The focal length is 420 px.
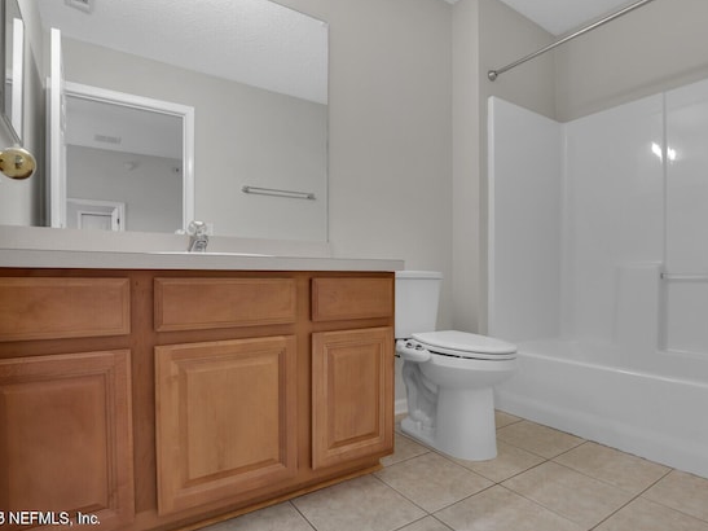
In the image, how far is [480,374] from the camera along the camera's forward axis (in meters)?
1.65

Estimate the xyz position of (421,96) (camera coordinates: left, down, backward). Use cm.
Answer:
(-40, -99, -244)

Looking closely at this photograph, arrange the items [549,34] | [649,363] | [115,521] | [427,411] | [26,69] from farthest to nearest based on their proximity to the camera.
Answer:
[549,34] → [649,363] → [427,411] → [26,69] → [115,521]

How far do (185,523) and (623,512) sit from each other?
1.40 meters

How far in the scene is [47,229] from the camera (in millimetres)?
1483

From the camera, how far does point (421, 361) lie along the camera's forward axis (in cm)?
179

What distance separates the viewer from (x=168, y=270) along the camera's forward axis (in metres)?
1.16

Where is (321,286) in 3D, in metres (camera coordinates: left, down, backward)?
(0.11, 0.07, -1.41)

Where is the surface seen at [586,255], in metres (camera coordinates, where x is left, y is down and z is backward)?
(-1.56, -0.06, -2.71)

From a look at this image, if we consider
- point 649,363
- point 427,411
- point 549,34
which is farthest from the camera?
point 549,34

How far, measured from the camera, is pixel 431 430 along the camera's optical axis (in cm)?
195

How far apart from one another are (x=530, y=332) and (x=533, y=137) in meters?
1.26

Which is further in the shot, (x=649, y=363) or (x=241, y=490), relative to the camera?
(x=649, y=363)

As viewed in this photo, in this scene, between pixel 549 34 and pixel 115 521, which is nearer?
pixel 115 521

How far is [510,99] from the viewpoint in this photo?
260cm

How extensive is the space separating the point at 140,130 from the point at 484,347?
1624mm

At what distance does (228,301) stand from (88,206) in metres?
0.76

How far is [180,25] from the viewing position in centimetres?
175

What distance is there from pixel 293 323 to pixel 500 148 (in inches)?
70.9

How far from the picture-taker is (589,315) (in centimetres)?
267

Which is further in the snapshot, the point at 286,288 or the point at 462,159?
the point at 462,159

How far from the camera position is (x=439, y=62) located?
99.2 inches

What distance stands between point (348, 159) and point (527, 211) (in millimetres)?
1248
